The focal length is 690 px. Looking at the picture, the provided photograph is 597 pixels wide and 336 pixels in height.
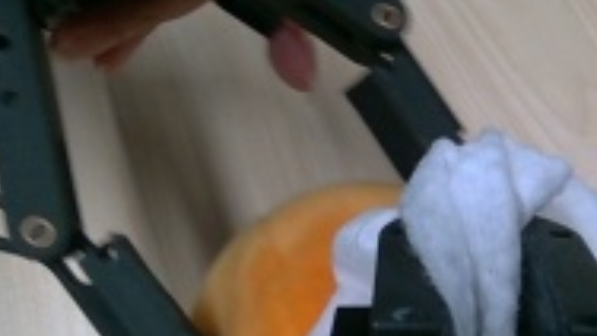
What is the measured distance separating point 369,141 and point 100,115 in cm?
9.6

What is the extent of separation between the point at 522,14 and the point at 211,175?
0.139m

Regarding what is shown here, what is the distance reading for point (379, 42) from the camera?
0.455 ft

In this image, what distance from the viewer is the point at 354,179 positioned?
23.4 centimetres

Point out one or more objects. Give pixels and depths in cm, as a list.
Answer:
- bunched white wipe (481, 194): 8.3 cm

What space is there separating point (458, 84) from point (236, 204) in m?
0.093

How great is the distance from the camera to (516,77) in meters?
0.255

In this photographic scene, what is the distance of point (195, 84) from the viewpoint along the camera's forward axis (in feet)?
0.871

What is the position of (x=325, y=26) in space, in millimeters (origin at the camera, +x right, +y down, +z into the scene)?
(6, -29, 144)

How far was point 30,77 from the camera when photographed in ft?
0.445

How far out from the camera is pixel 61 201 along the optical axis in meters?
0.131

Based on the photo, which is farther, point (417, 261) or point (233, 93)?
point (233, 93)

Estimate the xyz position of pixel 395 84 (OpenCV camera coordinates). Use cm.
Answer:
(2.0, -1.7, 14.2)

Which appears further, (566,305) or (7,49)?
(7,49)

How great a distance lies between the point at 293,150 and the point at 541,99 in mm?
93

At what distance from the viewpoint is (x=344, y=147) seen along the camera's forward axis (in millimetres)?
243

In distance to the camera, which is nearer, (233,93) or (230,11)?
(230,11)

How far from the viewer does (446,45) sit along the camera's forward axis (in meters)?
0.266
